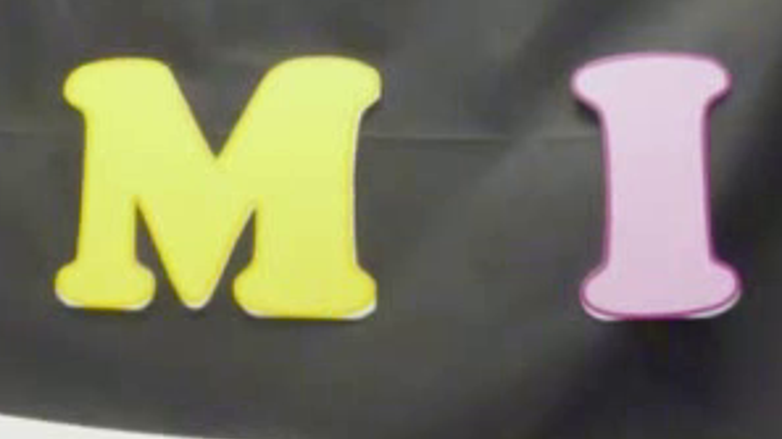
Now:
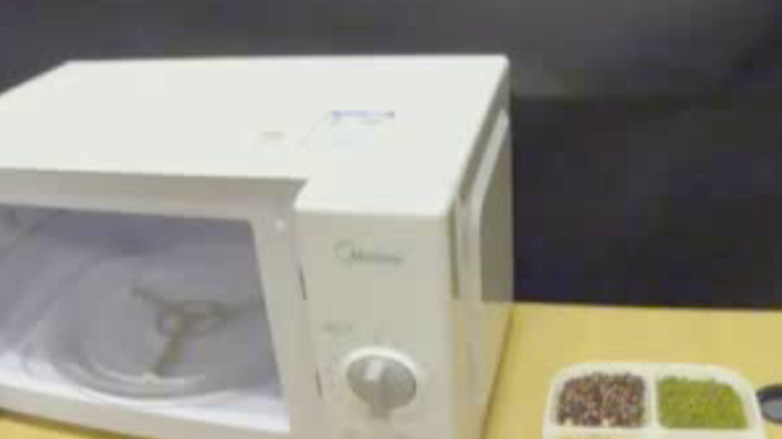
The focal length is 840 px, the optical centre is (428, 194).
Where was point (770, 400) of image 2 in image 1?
out of view
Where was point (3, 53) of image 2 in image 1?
out of view
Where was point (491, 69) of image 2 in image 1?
out of view
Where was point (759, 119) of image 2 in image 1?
out of view
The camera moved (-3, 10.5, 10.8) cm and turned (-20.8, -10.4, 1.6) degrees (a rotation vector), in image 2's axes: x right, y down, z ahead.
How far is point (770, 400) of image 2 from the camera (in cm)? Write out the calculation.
Match in image 1: out of view, so can't triangulate
Depth by eye ~ 59.5 cm
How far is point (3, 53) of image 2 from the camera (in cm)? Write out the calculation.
Match in image 1: out of view, so can't triangulate
Depth by eye ~ 85.3 cm
